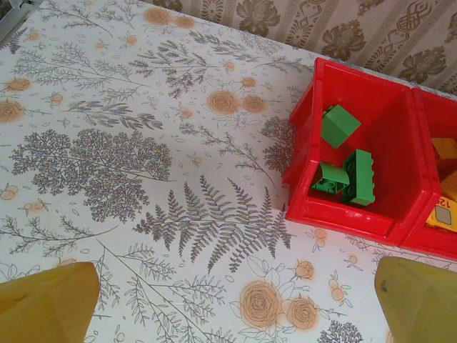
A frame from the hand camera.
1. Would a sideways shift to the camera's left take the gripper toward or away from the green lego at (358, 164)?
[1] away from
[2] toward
1
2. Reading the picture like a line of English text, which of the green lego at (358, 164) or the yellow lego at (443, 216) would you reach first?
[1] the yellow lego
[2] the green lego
2
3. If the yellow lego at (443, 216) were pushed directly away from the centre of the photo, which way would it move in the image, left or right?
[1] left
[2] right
2
